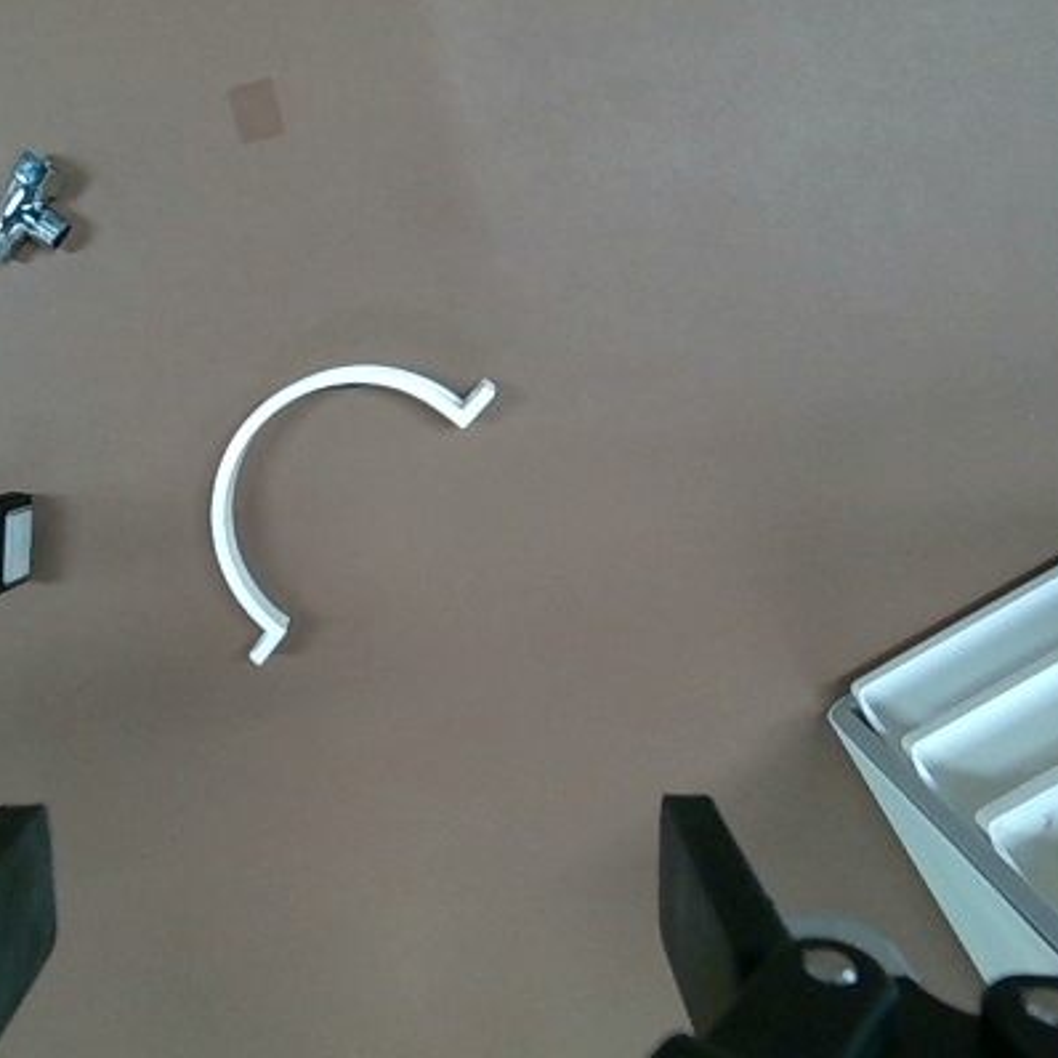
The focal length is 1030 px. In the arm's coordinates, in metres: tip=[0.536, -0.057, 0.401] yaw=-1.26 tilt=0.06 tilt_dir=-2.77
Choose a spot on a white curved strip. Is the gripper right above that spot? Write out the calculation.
White curved strip: at (344, 378)
Where the gripper would land: (404, 437)
Error right in the image: about -0.031 m
Error up in the image: about 0.033 m
Image right, in the arm's axes = (cos(yaw), sin(yaw)) = (cos(-1.26), sin(-1.26)) = (0.306, -0.952)
Image up, in the arm's axes = (-sin(yaw), cos(yaw)) = (0.952, 0.306)
Move = error right * image right + error up * image up = -0.031 * (0.306, -0.952) + 0.033 * (0.952, 0.306) = (0.022, 0.040) m
Target = tip + move = (0.536, -0.057) + (0.022, 0.040) = (0.558, -0.017) m
Distance to move = sqrt(0.022^2 + 0.040^2) = 0.046 m
Lined up (within 0.02 m)? 0.046 >= 0.02, so no
